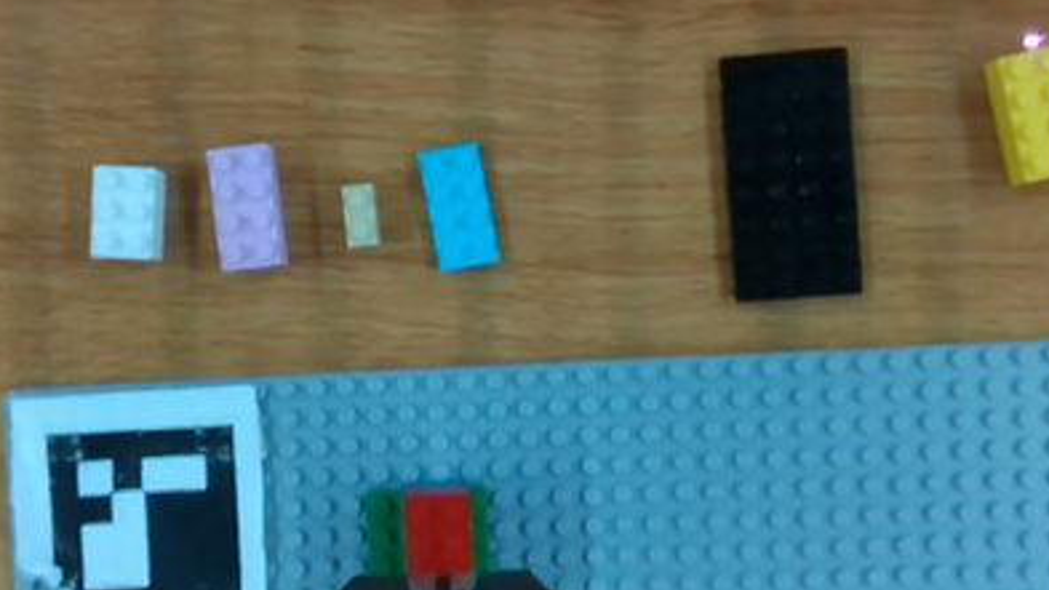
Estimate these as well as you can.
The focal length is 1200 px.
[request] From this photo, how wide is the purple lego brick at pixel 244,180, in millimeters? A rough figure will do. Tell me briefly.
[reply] Just about 17 mm.
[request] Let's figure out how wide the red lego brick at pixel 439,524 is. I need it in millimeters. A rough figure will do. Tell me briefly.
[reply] About 16 mm, judging by the image.
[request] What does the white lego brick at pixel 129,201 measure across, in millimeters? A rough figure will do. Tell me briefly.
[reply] 18 mm, roughly.
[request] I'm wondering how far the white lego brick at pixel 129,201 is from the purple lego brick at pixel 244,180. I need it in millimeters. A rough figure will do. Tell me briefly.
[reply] Straight line: 31 mm.
